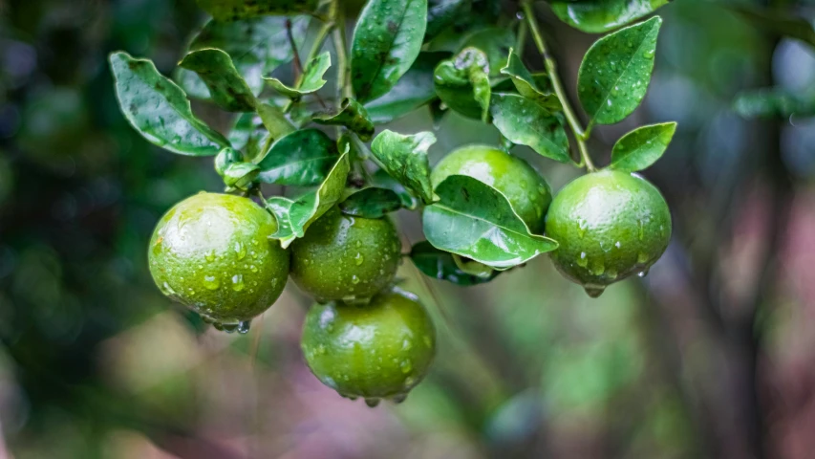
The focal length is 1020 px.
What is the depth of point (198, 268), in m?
0.357
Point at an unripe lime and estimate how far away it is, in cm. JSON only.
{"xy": [219, 258], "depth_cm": 35.7}
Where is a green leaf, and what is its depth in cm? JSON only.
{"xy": [480, 225], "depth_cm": 36.4}
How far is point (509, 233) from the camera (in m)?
0.353
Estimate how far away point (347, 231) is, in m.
0.373
